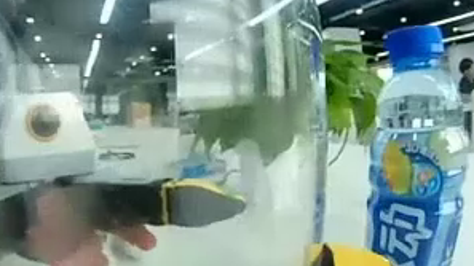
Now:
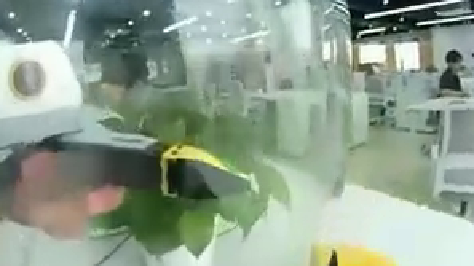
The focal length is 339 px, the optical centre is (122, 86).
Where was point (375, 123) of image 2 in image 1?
hidden
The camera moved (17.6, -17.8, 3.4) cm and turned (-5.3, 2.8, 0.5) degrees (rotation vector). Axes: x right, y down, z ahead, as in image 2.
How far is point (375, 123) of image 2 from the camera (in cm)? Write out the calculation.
Same point in image 1: hidden, so can't triangulate
Depth ≈ 420.3 cm
